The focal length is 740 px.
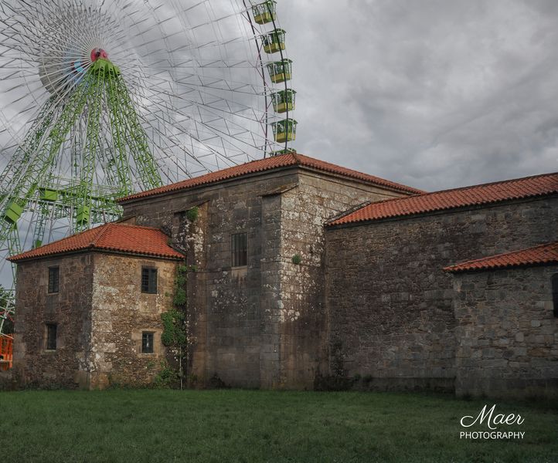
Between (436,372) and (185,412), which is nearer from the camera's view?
(185,412)

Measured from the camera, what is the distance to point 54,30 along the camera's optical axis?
33.8 metres

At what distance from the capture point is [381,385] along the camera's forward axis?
77.2 feet

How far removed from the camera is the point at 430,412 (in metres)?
16.4

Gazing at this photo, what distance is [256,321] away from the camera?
25.2 meters

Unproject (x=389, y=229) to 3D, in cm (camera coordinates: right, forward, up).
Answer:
(363, 2427, 6)

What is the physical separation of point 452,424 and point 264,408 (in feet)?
17.3

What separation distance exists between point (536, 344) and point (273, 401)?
6.93m

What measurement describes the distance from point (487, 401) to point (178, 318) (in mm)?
12651

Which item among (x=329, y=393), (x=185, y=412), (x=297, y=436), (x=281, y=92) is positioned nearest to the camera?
(x=297, y=436)

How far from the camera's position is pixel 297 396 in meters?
21.2

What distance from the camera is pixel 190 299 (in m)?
26.8

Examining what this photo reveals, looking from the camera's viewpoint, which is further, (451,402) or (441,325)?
(441,325)

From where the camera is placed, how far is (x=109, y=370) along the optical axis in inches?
976

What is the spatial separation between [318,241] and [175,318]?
5.91 metres

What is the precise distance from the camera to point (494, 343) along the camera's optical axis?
60.2 feet

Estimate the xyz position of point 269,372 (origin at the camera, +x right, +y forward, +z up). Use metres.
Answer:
(-0.31, 23.88, -4.57)

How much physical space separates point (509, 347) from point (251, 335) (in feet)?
32.0

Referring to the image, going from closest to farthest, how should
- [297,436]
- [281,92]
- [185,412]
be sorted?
[297,436]
[185,412]
[281,92]

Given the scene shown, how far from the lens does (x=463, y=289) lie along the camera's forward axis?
751 inches

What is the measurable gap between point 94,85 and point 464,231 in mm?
19630

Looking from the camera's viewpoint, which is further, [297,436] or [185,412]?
[185,412]

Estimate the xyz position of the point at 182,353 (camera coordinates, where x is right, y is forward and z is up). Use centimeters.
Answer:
(-346, 2653, -441)
